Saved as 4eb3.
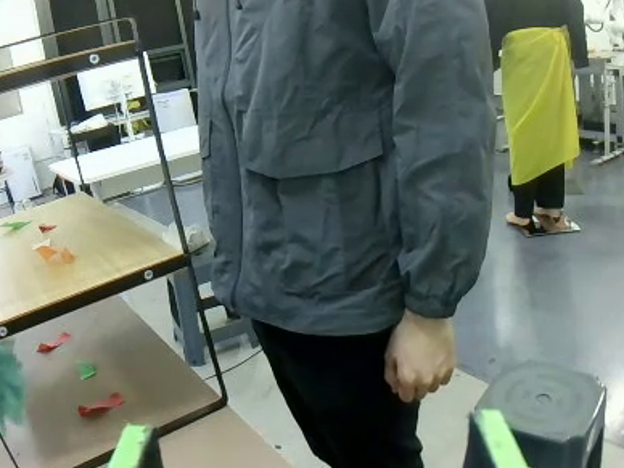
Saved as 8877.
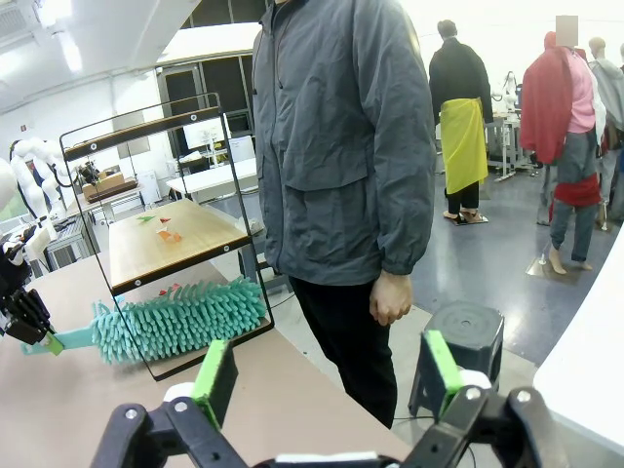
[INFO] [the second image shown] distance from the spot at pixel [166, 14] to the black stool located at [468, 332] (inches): 176
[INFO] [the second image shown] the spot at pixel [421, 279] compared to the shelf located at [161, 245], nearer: shelf located at [161, 245]
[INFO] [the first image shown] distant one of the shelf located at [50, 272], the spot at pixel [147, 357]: spot at pixel [147, 357]
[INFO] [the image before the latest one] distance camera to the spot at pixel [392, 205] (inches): 25
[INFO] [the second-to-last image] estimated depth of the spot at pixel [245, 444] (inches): 19
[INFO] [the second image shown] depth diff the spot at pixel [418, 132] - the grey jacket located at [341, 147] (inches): -4
